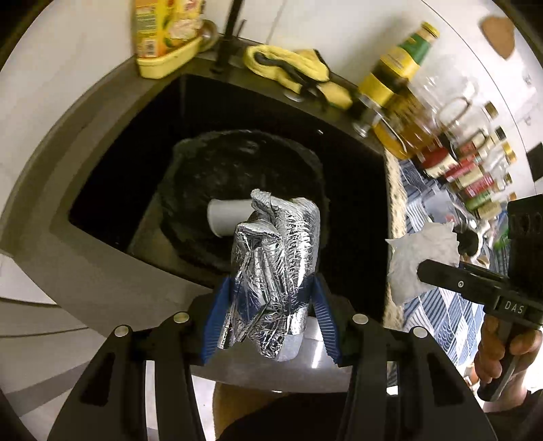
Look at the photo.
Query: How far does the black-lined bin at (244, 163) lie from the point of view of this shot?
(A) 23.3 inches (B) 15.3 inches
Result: B
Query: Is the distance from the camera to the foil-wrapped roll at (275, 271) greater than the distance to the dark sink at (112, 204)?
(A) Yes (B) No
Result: B
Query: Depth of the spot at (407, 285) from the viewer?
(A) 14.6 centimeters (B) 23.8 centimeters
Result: A
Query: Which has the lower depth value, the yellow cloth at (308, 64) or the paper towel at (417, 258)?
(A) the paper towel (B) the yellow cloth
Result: A
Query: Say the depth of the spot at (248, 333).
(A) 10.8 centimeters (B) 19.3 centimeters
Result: A
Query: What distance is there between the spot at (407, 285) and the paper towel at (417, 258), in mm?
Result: 24 millimeters
